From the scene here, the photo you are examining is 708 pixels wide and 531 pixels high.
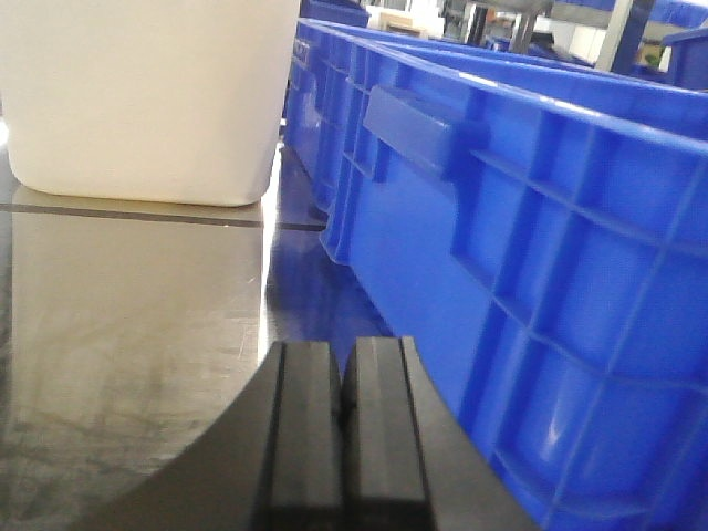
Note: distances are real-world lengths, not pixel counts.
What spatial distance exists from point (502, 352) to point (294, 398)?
0.153 metres

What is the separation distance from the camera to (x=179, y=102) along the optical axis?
17.44 inches

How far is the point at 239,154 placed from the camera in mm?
478

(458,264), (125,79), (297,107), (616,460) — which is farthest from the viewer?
(297,107)

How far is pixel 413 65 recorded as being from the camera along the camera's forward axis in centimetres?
27.9

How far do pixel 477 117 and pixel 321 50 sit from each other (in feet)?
1.047

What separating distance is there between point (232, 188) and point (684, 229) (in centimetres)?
39.4

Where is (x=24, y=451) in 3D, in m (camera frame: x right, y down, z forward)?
(-0.129, 0.086, 0.222)

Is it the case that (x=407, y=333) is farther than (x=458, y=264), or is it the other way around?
(x=407, y=333)

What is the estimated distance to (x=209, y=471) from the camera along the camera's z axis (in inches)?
2.73

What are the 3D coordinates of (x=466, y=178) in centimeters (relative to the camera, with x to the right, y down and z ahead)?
(5.4, -2.7, 24.1)

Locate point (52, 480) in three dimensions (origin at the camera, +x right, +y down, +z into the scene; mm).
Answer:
(-111, 93, 211)

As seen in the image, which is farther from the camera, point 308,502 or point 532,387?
point 532,387

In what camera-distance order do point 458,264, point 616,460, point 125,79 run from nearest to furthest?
point 616,460 < point 458,264 < point 125,79

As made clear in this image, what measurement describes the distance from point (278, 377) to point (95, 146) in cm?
41.2

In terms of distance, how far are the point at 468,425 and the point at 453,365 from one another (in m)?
0.030

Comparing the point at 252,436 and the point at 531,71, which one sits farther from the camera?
the point at 531,71

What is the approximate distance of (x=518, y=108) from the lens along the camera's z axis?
0.701 ft

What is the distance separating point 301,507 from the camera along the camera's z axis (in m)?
0.068

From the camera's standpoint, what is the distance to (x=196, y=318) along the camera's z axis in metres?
0.333

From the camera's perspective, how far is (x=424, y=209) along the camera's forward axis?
0.954 feet

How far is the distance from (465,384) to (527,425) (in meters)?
0.034

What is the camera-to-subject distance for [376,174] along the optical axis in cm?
34.6
